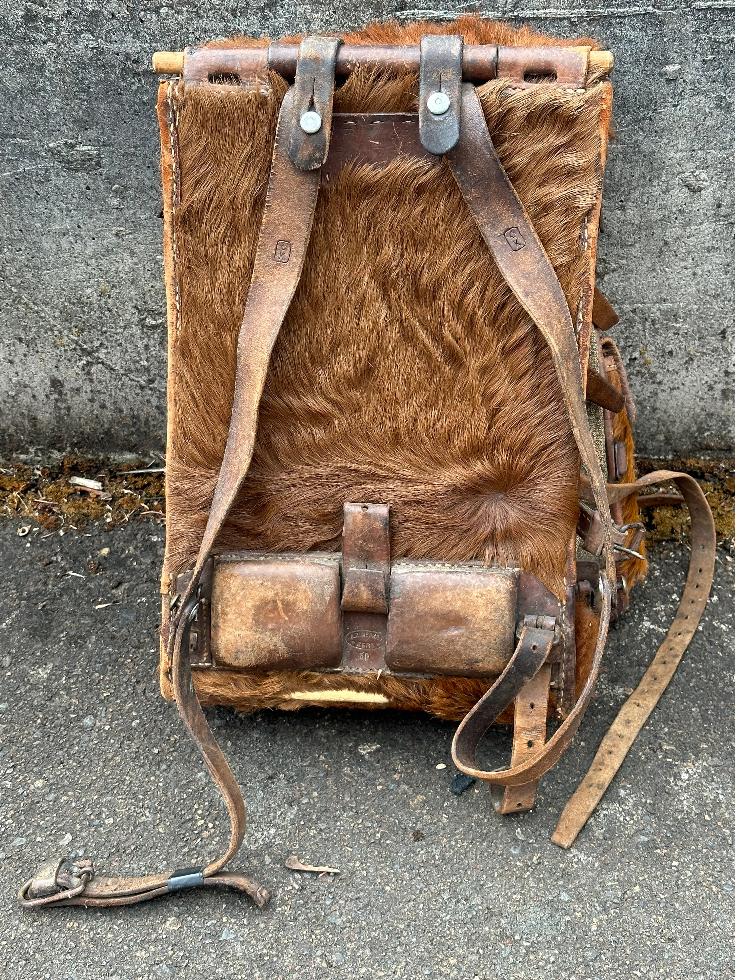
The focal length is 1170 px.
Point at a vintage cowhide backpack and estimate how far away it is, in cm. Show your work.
Location: (398, 401)
Edge pixels: (267, 895), (391, 23)
Span in pixels = √((391 - 267)² + (895 - 23)²) = 881 px
Actual span ≈ 64.5 cm
Distance = focal length × actual span / span in pixels = 1170 × 64.5 / 881 = 85.7 cm
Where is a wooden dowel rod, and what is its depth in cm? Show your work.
Location: (380, 59)
Edge pixels: (153, 59), (611, 59)
Span in pixels = 611 - 153 = 458 px
Actual span ≈ 31.6 cm
Distance = focal length × actual span / span in pixels = 1170 × 31.6 / 458 = 80.7 cm
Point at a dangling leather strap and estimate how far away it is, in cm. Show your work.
Location: (235, 467)
Edge pixels: (135, 902), (323, 43)
Span in pixels = √((323 - 135)² + (902 - 43)²) = 879 px
Actual span ≈ 62.5 cm
Distance = focal length × actual span / span in pixels = 1170 × 62.5 / 879 = 83.2 cm
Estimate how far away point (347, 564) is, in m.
0.882
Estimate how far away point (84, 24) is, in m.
1.010
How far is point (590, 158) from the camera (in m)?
0.819
